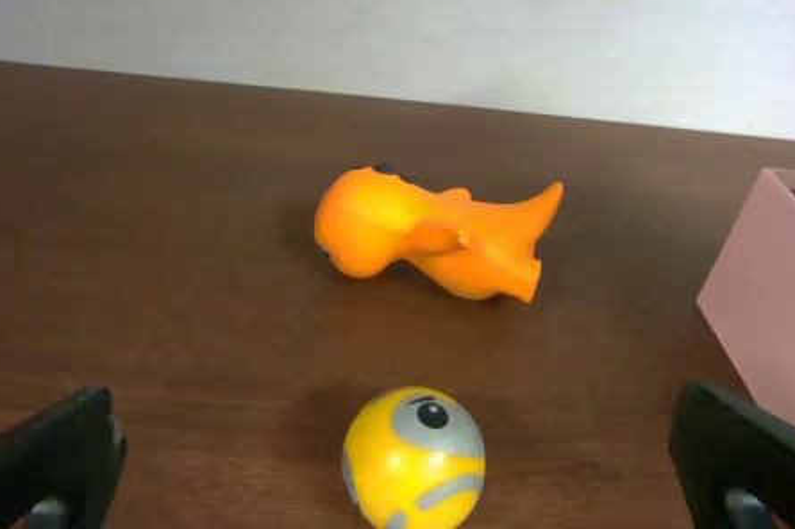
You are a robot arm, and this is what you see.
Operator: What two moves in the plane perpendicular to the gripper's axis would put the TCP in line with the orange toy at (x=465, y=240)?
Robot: 3.4 cm to the right, 8.5 cm down
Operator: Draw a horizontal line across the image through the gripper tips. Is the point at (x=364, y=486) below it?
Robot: Yes
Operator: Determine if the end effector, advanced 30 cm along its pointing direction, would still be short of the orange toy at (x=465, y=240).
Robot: No
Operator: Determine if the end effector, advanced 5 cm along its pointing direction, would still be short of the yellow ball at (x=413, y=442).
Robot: Yes
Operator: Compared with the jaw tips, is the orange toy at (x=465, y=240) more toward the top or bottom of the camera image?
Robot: Top
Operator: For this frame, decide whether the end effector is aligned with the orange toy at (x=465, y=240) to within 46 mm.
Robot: No
